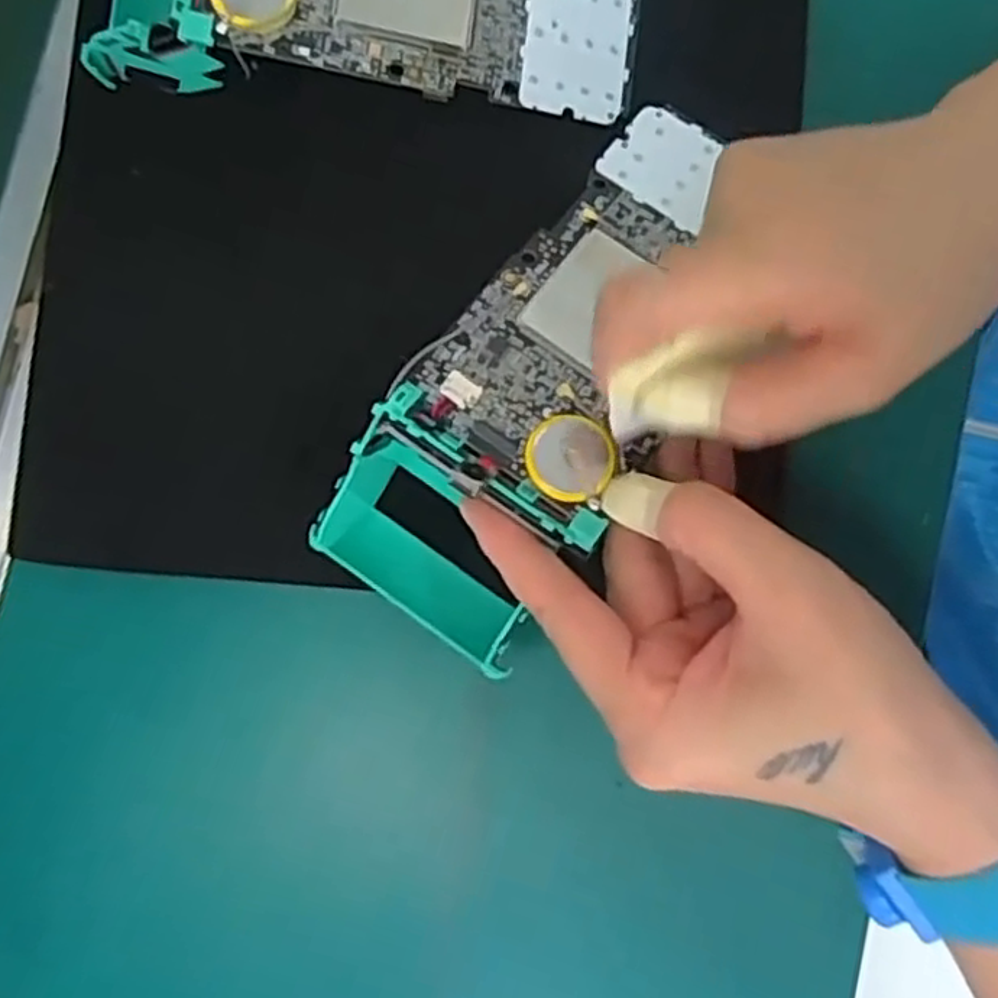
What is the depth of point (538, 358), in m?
0.248
